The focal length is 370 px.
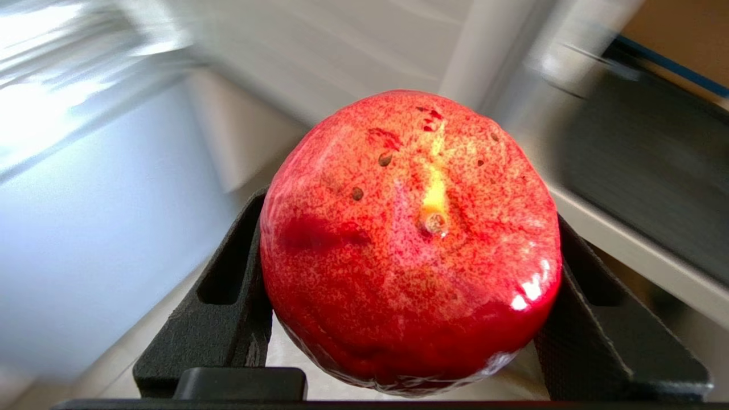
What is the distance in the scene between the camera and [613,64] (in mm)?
621

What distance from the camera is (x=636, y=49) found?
63.4cm

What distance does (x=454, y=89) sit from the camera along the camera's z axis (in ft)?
1.14

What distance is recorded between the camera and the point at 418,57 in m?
0.34

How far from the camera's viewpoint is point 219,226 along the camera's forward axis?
1145 mm

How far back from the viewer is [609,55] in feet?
2.10
